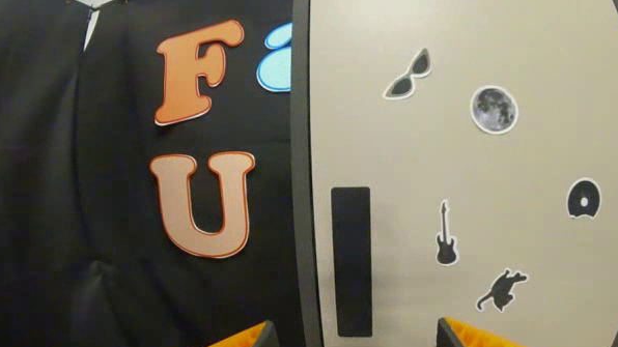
How far from the camera would you say the closed cabinet at pixel column 479, row 193 is? Round it. -> roughly 25cm
How far from the camera would you say the spot at pixel column 138, row 58 is? Round it. -> roughly 91cm
How far from the camera would you say the spot at pixel column 609, row 40 is? Round it. -> roughly 22cm
How far from the camera would you say the spot at pixel column 343, row 77 is? Round it. -> roughly 27cm
